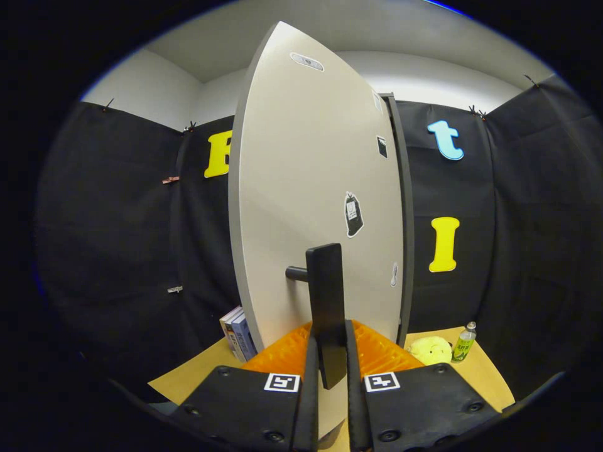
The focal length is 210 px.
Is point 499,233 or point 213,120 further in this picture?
point 213,120

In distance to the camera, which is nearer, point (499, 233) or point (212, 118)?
point (499, 233)

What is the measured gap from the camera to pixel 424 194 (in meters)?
0.83

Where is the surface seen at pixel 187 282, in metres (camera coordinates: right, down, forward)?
(-0.676, 0.360, 1.025)

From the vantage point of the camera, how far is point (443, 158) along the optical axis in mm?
785

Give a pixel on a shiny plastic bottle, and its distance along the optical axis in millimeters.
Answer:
(463, 342), 430 millimeters

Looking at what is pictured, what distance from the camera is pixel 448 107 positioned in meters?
0.73

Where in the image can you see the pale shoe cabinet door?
(311, 201)

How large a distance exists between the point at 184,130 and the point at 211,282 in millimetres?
1170

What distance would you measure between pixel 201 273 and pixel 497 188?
1672 millimetres

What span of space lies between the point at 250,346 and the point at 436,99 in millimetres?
1653

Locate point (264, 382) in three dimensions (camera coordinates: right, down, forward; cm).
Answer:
(-2.0, 7.5, 6.1)

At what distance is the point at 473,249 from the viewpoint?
75.3cm

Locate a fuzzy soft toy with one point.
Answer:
[431, 349]

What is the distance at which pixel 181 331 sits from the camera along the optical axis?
36.50 inches

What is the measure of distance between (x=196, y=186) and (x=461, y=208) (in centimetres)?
141.3

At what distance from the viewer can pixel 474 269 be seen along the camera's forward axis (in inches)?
29.54

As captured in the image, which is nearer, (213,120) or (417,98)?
(417,98)

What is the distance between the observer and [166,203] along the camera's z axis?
1.03 m

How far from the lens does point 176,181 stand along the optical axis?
107.4 centimetres
